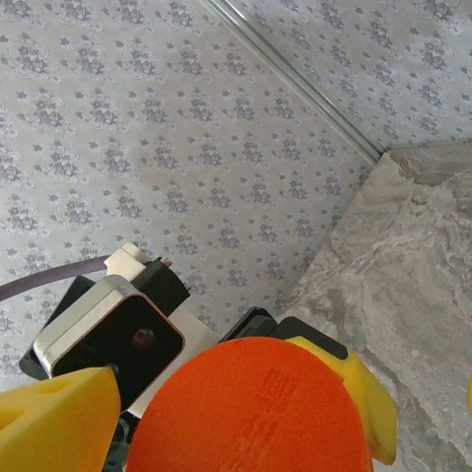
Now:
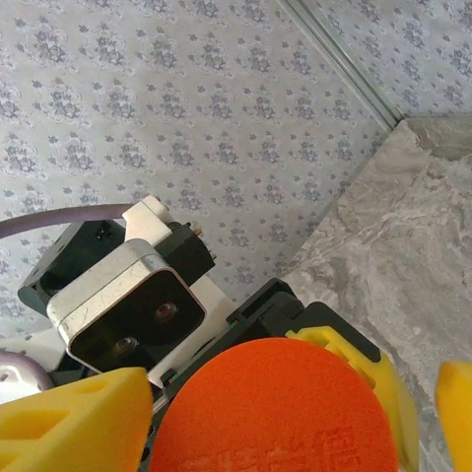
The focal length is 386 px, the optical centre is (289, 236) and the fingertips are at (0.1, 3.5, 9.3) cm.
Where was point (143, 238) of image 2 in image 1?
[118, 274]
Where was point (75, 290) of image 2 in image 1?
[58, 323]
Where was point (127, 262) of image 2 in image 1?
[103, 293]
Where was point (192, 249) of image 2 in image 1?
[164, 280]
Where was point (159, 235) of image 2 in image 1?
[134, 271]
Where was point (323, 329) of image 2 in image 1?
[295, 339]
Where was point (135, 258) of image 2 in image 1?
[110, 289]
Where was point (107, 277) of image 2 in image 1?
[87, 307]
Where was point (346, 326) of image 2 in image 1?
[317, 334]
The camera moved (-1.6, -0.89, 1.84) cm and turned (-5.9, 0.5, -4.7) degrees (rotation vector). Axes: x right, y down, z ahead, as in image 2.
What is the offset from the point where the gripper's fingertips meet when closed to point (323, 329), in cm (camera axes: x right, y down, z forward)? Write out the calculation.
Same point in image 1: (295, 339)
Lens distortion: small
With the camera's turn undone = (295, 339) rotated by (5.9, -0.5, 4.7) degrees = (285, 297)
Shift in x = 285 − 323 = -38 px
Pixels from centre = 285 − 289 = -4 px
Depth = (focal length × move right − pixels from centre × move ahead) ÷ shift = (386 × (-1.6) − (-4) × 1.84) ÷ (-38) = (-617.6 − (-7.36)) ÷ (-38) = -610.24 ÷ (-38) = 16.1 cm
Right of the camera = (x − centre x) × depth ÷ focal length = (323 − 289) × 16.1 ÷ 386 = 1.4 cm
Down from the camera = (y − centre y) × depth ÷ focal length = (329 − 236) × 16.1 ÷ 386 = 3.9 cm
From the fingertips = (right, down, depth) − fingertips = (1.4, 3.9, 16.1) − (0.1, 3.5, 9.3) = (1.3, 0.4, 6.8) cm
If I closed now, would that point be between the fingertips? no
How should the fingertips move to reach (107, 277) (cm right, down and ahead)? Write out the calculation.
Same point in image 1: (87, 307)
Lens distortion: small
With the camera's turn undone = (87, 307) rotated by (5.9, -0.5, 4.7) degrees = (82, 250)
Shift in y = 250 − 277 = -27 px
Pixels from centre = 250 − 236 = 14 px
Depth = (focal length × move down − pixels from centre × move ahead) ÷ shift = (386 × (-0.89) − 14 × 1.84) ÷ (-27) = (-343.54 − 25.76) ÷ (-27) = -369.3 ÷ (-27) = 13.7 cm
Right of the camera = (x − centre x) × depth ÷ focal length = (107 − 289) × 13.7 ÷ 386 = -6.5 cm
Down from the camera = (y − centre y) × depth ÷ focal length = (277 − 236) × 13.7 ÷ 386 = 1.5 cm
From the fingertips = (right, down, depth) − fingertips = (-6.5, 1.5, 13.7) − (0.1, 3.5, 9.3) = (-6.6, -2.0, 4.4) cm
If I closed now, would that point be between the fingertips? no
